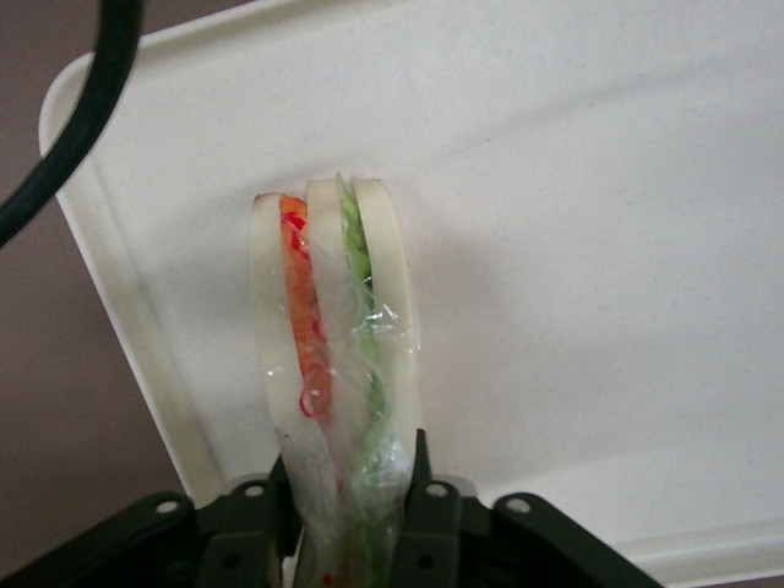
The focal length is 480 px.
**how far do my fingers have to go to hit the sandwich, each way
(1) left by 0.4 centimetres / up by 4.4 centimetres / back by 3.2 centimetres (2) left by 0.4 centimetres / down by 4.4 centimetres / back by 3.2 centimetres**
1

